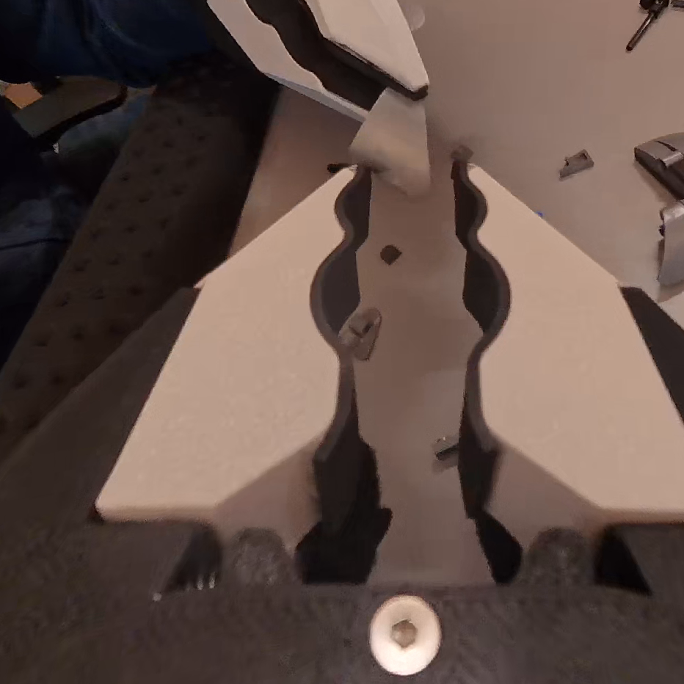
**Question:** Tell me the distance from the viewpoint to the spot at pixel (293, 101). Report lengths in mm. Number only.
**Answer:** 362

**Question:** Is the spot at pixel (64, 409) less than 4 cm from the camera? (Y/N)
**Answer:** N

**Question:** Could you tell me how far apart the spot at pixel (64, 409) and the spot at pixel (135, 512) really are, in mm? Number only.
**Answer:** 19

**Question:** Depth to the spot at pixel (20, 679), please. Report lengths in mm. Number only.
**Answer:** 60

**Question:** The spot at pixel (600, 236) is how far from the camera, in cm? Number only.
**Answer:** 22.5

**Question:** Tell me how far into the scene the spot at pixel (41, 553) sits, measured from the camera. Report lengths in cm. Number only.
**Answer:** 6.8

